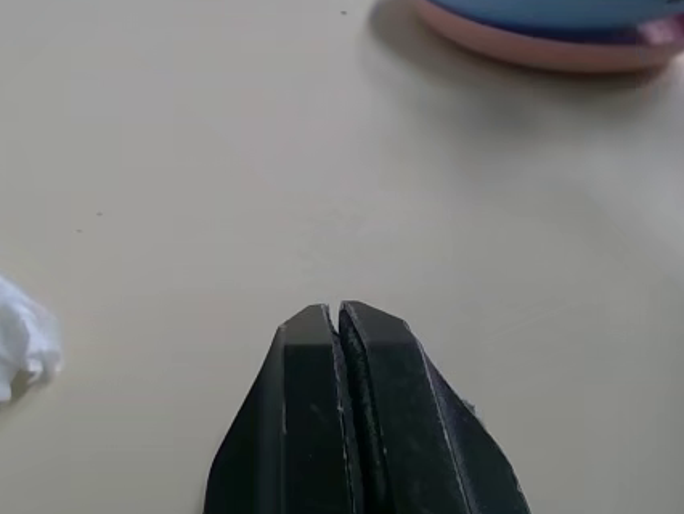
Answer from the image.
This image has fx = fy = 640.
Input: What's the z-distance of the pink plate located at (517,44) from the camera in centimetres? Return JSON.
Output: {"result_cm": 36.6}
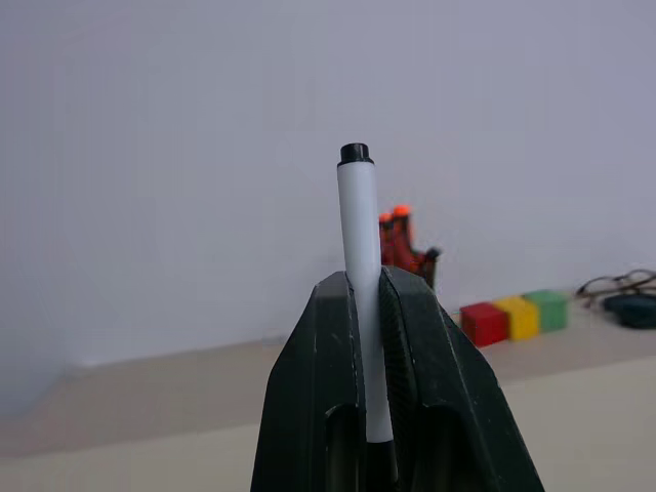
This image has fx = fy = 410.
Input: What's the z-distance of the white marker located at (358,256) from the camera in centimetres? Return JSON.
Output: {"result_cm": 9.3}
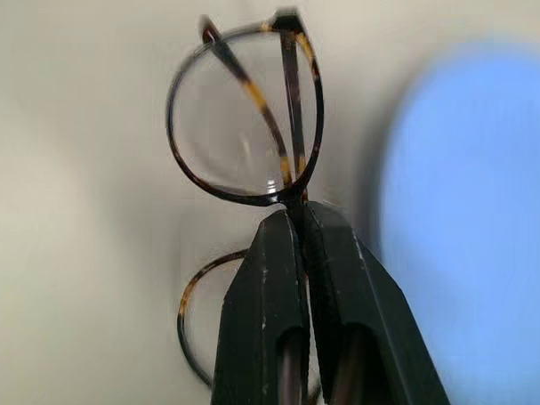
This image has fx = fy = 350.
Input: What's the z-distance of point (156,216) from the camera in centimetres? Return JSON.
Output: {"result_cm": 12.1}
